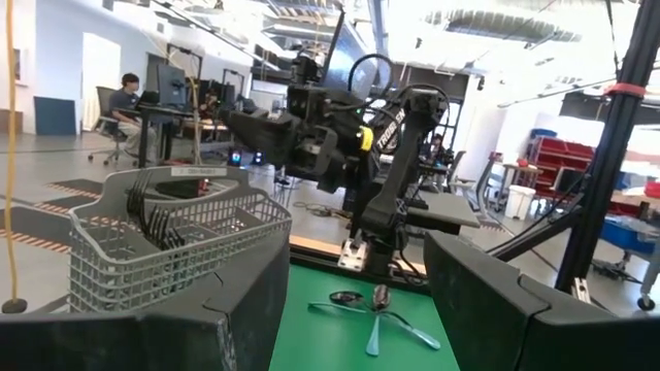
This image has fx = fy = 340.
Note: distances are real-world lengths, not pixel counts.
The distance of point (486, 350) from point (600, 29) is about 18 feet.
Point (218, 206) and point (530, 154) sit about 18 feet from each other.
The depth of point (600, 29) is 13 feet.
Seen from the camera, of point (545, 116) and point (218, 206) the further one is point (545, 116).
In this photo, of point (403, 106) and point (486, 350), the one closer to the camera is point (486, 350).
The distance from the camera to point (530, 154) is 17 feet.
